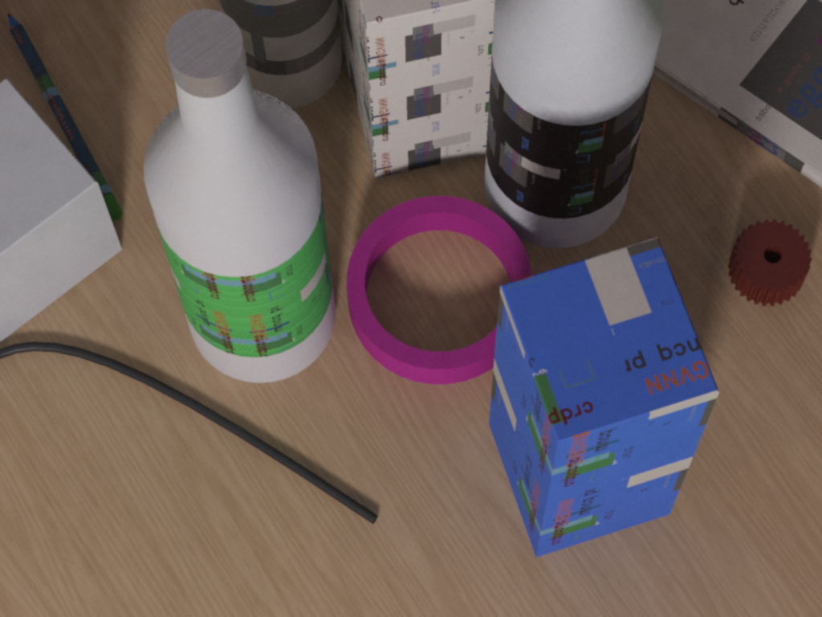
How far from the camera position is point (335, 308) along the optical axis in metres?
1.10

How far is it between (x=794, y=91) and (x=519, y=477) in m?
0.27

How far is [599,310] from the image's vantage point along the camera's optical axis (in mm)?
895

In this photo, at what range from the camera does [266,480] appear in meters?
1.08

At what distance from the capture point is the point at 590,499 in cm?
98.4

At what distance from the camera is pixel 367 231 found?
1.10m

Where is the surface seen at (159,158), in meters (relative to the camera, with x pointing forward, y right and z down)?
(0.911, -0.107, -0.064)

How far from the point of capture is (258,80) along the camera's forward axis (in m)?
1.12

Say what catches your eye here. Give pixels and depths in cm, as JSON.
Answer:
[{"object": "pen", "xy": [63, 115], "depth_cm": 113.9}, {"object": "box", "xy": [597, 394], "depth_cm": 88.2}]

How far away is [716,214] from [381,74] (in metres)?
0.21

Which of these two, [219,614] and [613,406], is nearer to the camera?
[613,406]

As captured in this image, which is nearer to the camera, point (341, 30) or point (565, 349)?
point (565, 349)

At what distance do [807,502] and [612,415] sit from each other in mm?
229

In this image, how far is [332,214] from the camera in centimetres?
112.6

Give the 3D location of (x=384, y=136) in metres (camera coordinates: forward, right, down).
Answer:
(1.087, -0.014, -0.087)

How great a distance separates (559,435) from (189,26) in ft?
0.73

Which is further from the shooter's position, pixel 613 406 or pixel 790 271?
pixel 790 271

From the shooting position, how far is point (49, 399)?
109.2cm
